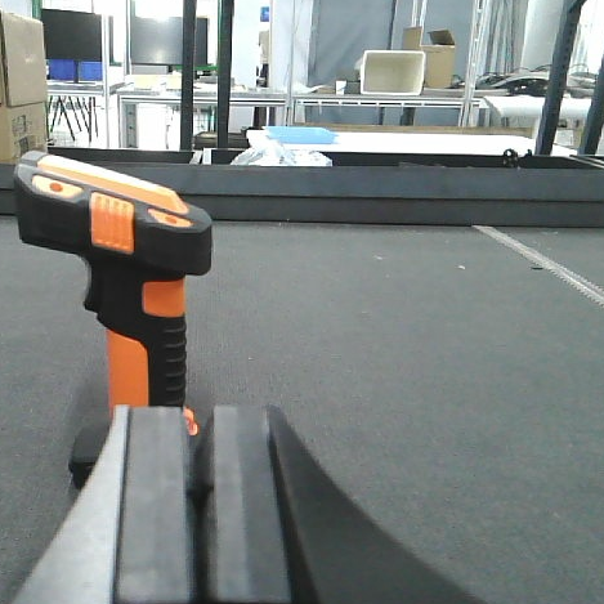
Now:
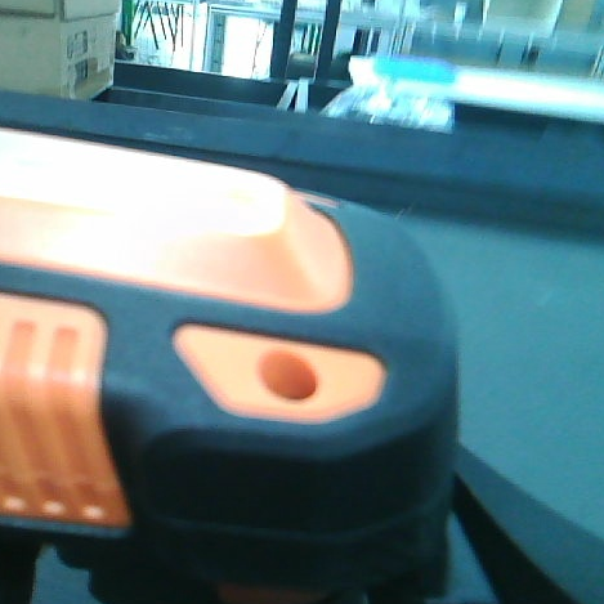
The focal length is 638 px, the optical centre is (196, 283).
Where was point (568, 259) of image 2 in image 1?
[397, 239]
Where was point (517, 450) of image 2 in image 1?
[343, 330]
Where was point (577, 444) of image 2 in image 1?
[382, 325]
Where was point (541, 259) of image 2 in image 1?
[378, 240]
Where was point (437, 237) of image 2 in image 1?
[305, 235]
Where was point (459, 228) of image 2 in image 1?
[322, 228]
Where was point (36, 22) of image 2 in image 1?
out of view
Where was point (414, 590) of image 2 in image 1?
on the gripper
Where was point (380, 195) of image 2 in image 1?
[264, 212]
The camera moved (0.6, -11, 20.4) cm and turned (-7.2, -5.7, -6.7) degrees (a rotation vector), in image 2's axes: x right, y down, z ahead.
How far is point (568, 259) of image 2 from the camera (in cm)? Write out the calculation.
In image 1: (397, 239)
Lens distortion: small
Without the rotation = (397, 239) rotated by (7.2, 5.7, 6.7) degrees = (482, 183)
Disparity in x = 482 − 568 = -86 px
Pixels from centre = 482 − 196 = 286 px
Depth = (focal length × move right − pixels from centre × move ahead) / disparity = (638 × 0.6 − 286 × 20.4) / (-86) = (382.8 − 5834.4) / (-86) = -5451.6 / (-86) = 63.4 cm
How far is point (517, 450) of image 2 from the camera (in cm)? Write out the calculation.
In image 1: (343, 330)
Lens distortion: small
Without the rotation = (343, 330) rotated by (7.2, 5.7, 6.7) degrees = (409, 271)
Disparity in y = 271 − 450 = -179 px
Pixels from centre = 271 − 283 = -12 px
Depth = (focal length × move down − pixels from centre × move ahead) / disparity = (638 × (-11) − (-12) × 20.4) / (-179) = (-7018 − (-244.8)) / (-179) = -6773.2 / (-179) = 37.8 cm
